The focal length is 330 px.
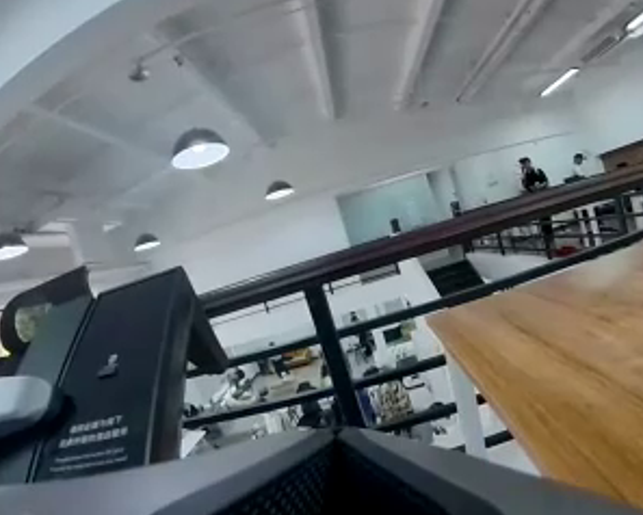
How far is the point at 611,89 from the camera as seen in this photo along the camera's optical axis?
424.3 cm

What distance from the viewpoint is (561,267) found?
97.0 centimetres

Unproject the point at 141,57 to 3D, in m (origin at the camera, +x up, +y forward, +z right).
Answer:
(1.786, 2.502, -1.612)

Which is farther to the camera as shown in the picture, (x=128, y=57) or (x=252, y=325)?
(x=252, y=325)

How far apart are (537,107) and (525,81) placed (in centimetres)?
74.6

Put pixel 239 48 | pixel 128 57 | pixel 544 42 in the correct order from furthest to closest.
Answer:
pixel 544 42 > pixel 239 48 > pixel 128 57

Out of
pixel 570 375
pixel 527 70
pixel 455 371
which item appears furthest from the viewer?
pixel 527 70

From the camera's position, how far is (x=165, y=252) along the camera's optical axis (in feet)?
22.66

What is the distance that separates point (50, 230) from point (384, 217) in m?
5.93

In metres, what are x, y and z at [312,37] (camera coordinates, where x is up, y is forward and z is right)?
(2.693, 3.620, -0.128)

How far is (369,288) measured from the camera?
6.65 m

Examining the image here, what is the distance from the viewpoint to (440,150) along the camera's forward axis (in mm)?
6213

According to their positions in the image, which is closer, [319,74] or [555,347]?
[555,347]

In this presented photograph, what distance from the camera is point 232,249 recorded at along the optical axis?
6829 millimetres

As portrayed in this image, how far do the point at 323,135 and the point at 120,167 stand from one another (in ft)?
12.47

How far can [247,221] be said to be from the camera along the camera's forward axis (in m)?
6.78

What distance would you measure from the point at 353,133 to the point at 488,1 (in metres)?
3.49

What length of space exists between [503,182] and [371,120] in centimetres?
293.7

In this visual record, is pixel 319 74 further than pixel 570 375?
Yes

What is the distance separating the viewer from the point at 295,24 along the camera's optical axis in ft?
11.34

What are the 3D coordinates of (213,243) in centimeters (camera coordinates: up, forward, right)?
(30.6, 685.4, -230.7)

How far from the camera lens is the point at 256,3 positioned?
9.545 feet

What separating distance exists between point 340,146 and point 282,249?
2421 mm
